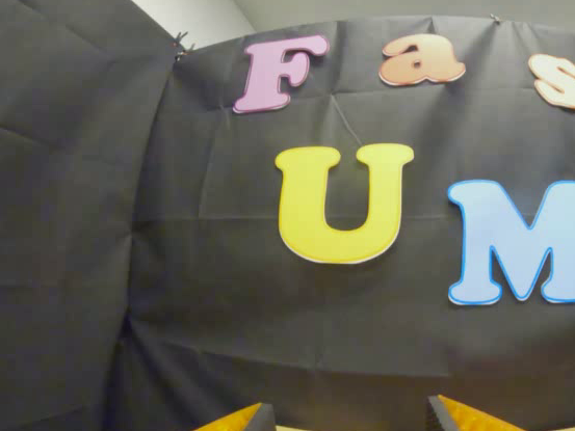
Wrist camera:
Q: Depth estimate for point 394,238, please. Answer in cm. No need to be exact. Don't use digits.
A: seventy-four centimetres
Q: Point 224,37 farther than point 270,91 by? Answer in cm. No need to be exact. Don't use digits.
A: ninety-six centimetres
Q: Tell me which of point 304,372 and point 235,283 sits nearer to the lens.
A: point 304,372
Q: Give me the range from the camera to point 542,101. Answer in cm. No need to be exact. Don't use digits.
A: seventy centimetres
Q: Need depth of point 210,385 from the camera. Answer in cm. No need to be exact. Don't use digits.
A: seventy-eight centimetres
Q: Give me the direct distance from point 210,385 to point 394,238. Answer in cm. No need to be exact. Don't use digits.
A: sixty-six centimetres
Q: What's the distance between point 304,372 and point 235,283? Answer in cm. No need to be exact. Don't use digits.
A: thirty-one centimetres
